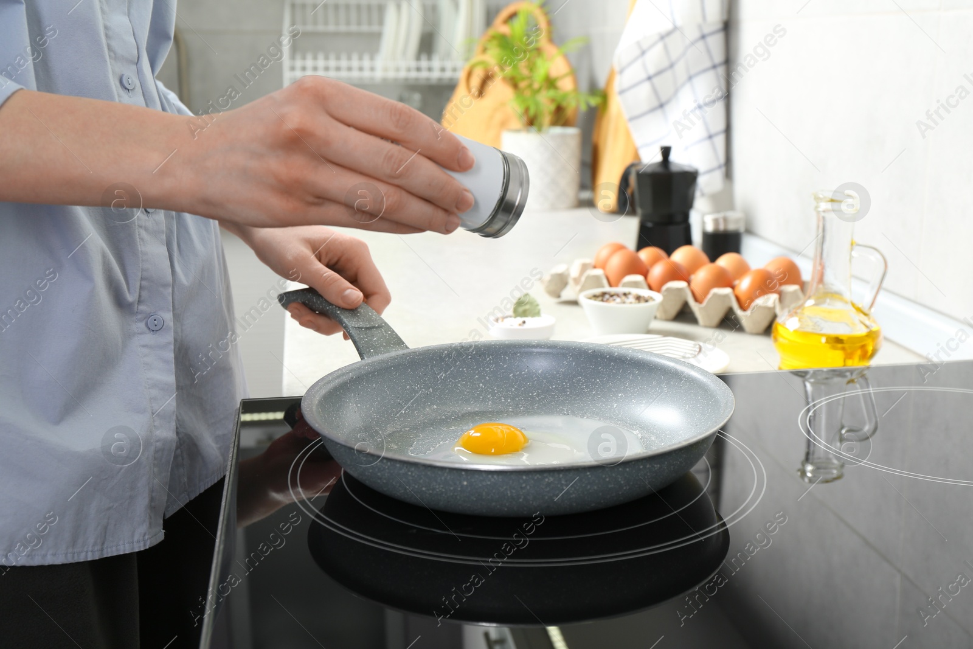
What depth would a depth sensor at the camera report for the metal shaker lid at 507,199?
742 millimeters.

What depth would a depth sensor at the camera report for the speckled grey pan at 509,390?
823 millimeters.

What depth would a depth sensor at the camera report for the white bowl of peppercorn at 620,309?
1097 millimeters.

What depth would a depth sensor at the camera report for the salt shaker at 492,190?
736 millimeters.

What depth would a depth sensor at the camera report for the spot at pixel 817,87?
1196 millimeters.

